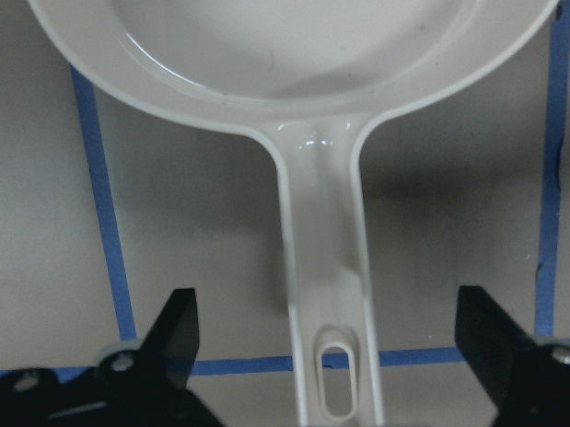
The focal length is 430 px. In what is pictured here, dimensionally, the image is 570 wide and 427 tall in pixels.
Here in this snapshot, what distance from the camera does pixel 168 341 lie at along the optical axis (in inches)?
4.25

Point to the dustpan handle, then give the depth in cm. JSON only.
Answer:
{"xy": [322, 256], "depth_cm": 17.3}

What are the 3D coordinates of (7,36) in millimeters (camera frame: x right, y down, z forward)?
(-146, -93, 224)

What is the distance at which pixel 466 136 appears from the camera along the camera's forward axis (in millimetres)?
224

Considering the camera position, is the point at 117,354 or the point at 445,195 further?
the point at 445,195

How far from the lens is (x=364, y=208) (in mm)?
230

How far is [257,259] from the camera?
9.25 inches

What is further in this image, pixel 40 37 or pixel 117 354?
pixel 40 37

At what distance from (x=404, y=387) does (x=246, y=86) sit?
187 millimetres

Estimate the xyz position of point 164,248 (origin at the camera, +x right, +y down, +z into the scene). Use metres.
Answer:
(-0.067, 0.019, 0.236)

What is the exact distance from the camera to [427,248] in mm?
232

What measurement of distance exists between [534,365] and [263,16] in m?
0.183

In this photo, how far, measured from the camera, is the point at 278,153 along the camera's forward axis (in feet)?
0.553

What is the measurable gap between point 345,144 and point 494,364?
0.092 m

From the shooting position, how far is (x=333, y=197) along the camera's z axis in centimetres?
17.0

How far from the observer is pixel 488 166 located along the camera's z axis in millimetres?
225

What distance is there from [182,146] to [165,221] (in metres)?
0.042

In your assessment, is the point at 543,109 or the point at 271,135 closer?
the point at 271,135
